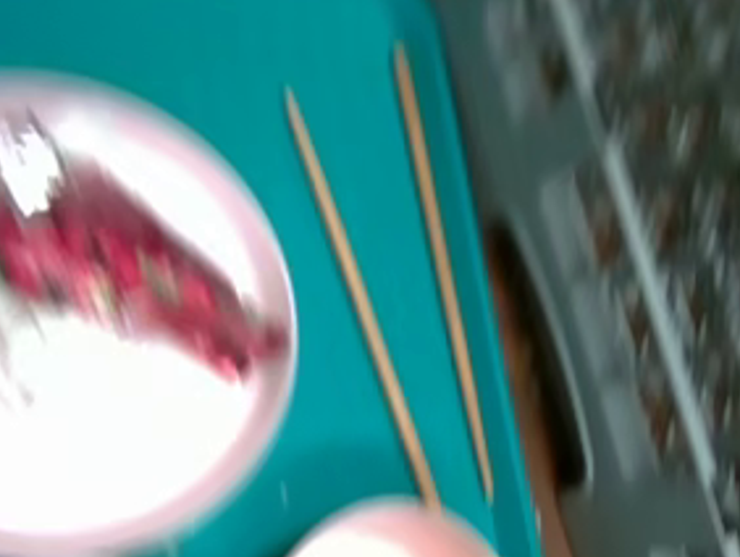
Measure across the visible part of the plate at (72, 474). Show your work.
Real size ≈ 18.4 cm
Edges: (10, 74), (26, 554)
Size in pixels = √((26 − 10)² + (554 − 74)²) = 480 px
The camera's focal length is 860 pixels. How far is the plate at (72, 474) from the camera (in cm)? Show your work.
Depth = focal length × real size / size in pixels = 860 × 18.4 / 480 = 33.0 cm
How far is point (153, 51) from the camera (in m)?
0.383
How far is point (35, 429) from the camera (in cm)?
32.8
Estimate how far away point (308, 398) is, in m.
0.394
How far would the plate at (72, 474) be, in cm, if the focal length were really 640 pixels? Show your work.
Depth = focal length × real size / size in pixels = 640 × 18.4 / 480 = 24.5 cm
